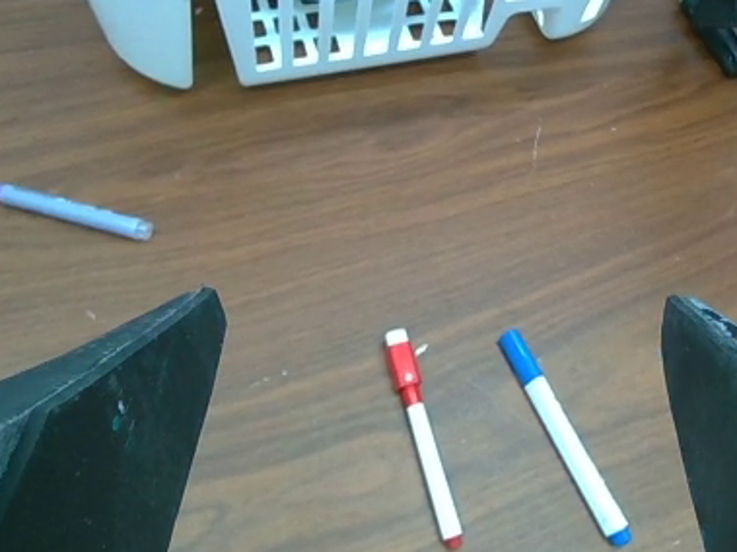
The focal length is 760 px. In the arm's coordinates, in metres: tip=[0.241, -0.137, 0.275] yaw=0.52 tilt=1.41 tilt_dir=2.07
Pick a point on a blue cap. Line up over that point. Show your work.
Blue cap: at (527, 368)
Where the gripper would land: (366, 523)
Error right in the picture: about 0.081 m
Error up in the picture: about 0.081 m
Picture right, in the arm's axes = (cos(yaw), sin(yaw)) = (cos(0.52), sin(0.52)) = (0.868, 0.497)
Picture up, in the arm's axes = (-sin(yaw), cos(yaw)) = (-0.497, 0.868)
Move = error right * picture right + error up * picture up = 0.081 * (0.868, 0.497) + 0.081 * (-0.497, 0.868) = (0.030, 0.111) m
Goal = tip + move = (0.241, -0.137) + (0.030, 0.111) = (0.271, -0.026) m
Distance to move = sqrt(0.030^2 + 0.111^2) = 0.115 m
Lined up to begin with (within 0.02 m)? 0.115 >= 0.02, so no
